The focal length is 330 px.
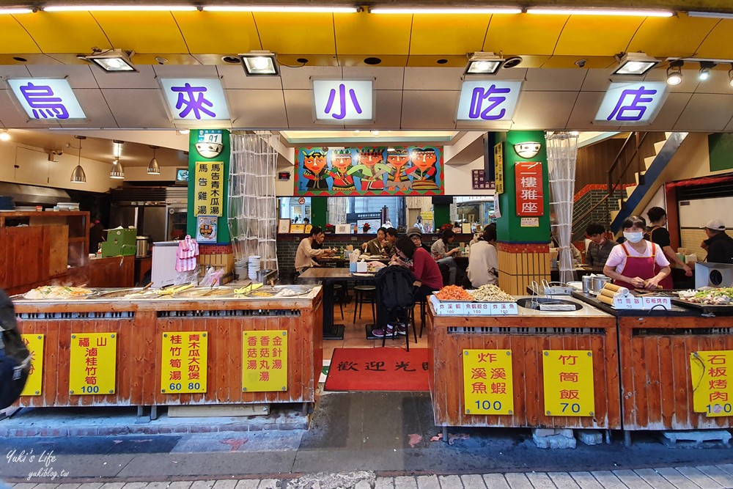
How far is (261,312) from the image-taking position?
290cm

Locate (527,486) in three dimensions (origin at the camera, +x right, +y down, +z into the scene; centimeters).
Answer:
(107, 161, 219)

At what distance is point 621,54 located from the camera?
136 inches

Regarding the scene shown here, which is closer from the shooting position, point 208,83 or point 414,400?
point 414,400

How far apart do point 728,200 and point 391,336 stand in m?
6.19

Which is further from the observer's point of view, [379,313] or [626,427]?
[379,313]

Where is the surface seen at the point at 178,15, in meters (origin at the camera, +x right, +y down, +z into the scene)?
(-1.78, -2.18, 3.12)

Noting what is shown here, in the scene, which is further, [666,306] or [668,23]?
[668,23]

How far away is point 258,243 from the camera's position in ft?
19.0

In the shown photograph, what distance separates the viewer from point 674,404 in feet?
8.22

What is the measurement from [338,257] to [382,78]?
16.2 ft

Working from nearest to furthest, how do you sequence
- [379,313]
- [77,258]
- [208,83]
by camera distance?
[208,83], [379,313], [77,258]

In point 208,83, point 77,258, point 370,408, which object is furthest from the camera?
point 77,258

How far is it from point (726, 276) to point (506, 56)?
294 centimetres

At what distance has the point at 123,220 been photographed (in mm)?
9039

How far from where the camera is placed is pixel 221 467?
94.4 inches

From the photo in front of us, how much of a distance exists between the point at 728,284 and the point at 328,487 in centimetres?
378

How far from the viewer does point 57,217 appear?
5.82 m

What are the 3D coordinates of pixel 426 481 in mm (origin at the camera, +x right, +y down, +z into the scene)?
(405, 1605, 2234)

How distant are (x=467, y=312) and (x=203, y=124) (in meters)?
3.91

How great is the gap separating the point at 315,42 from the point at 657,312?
3.89 m

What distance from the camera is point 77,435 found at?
2785mm

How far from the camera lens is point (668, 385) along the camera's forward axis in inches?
98.9
